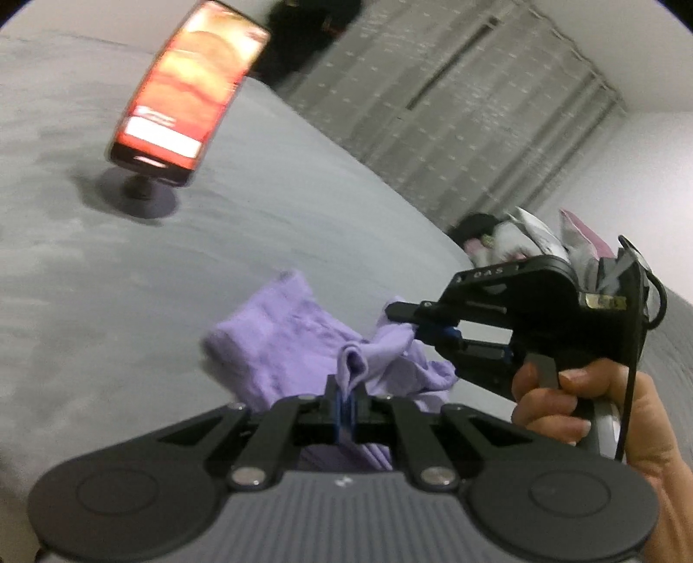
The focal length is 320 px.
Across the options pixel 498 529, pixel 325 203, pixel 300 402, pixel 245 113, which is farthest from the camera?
pixel 245 113

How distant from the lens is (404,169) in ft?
7.658

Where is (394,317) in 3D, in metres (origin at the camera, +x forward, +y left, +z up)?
(0.259, -0.041, -0.011)

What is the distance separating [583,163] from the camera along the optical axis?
6.544 ft

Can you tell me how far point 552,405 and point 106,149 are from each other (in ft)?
1.415

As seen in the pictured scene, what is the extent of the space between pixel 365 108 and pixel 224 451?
8.551 feet

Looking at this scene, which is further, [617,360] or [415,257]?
[415,257]

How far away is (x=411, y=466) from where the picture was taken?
2.43 inches

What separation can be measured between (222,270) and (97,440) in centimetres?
16.4

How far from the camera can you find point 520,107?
192.4 centimetres

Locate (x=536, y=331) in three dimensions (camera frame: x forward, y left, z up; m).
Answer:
(0.203, -0.139, -0.020)

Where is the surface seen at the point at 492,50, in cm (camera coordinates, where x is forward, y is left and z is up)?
(175.1, -116.9, 199.3)

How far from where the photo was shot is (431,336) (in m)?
0.258

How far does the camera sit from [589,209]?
1754mm

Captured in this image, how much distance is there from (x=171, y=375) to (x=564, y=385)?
8.96 inches

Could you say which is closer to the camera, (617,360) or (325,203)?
(617,360)

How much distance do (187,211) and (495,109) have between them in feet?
8.550

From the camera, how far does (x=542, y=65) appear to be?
169.9 cm

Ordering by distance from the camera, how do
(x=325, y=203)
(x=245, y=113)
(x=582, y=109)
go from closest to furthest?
(x=325, y=203), (x=245, y=113), (x=582, y=109)

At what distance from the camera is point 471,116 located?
2.054 metres

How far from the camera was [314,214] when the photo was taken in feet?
1.532

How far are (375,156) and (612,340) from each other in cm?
245.6
